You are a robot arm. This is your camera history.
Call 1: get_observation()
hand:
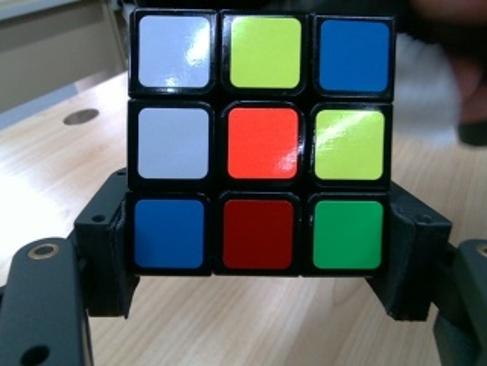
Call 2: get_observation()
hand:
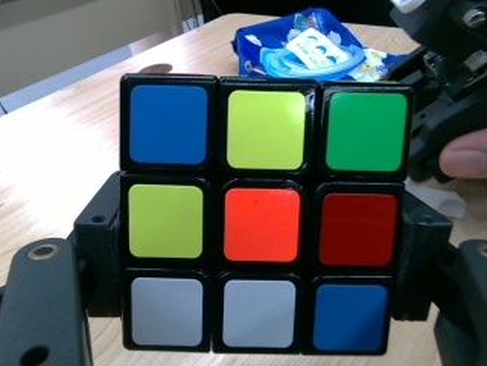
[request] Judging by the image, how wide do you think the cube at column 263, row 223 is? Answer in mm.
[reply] Just about 16 mm.
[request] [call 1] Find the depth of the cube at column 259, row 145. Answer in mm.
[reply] Around 73 mm.
